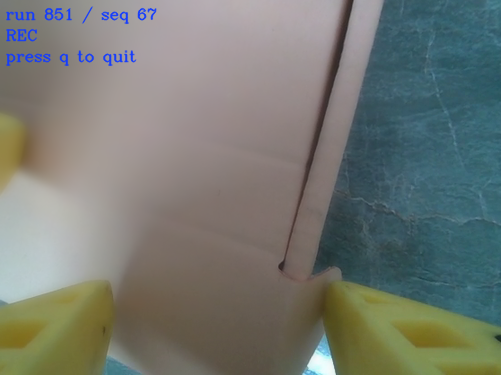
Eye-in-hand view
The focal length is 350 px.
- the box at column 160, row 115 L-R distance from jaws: 1.5 cm left
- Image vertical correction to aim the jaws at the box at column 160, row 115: up
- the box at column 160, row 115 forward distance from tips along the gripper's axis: 1.8 cm
